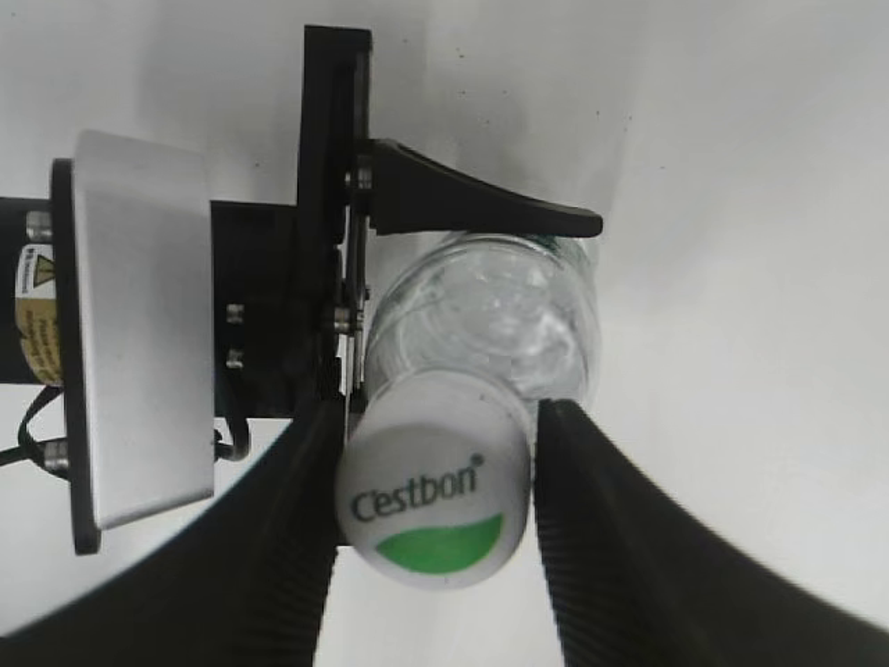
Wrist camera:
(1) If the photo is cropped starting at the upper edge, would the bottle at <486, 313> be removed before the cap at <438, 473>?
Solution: Yes.
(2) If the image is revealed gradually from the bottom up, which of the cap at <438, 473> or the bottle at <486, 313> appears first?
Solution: The cap.
